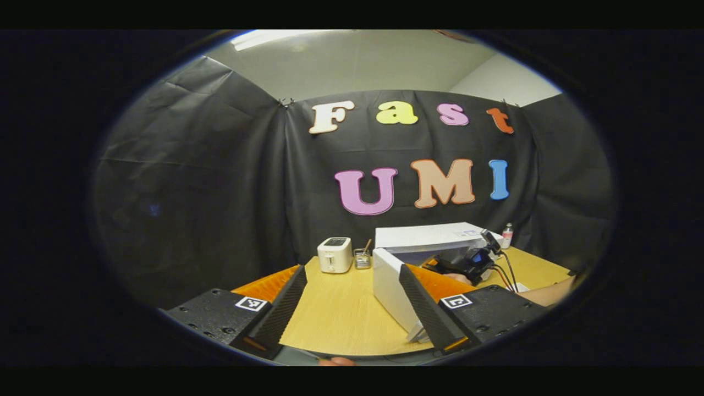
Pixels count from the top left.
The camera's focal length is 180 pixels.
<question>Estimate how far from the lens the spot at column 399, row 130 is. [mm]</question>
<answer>838</answer>
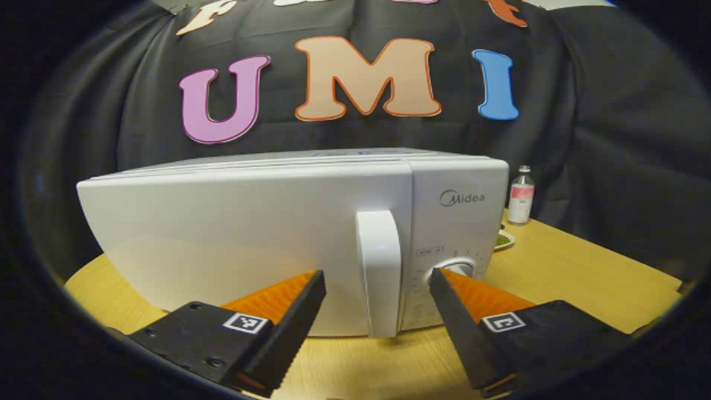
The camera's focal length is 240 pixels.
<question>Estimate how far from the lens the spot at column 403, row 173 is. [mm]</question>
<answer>141</answer>
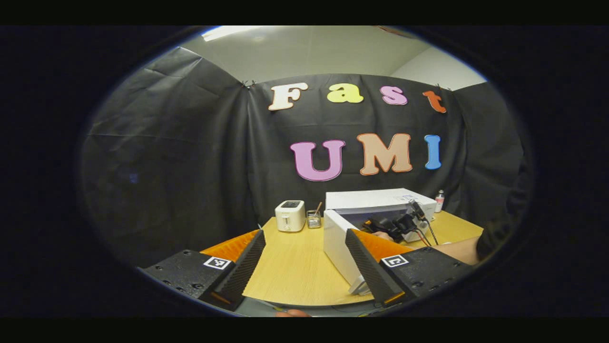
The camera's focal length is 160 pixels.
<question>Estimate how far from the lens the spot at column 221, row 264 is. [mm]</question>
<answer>64</answer>
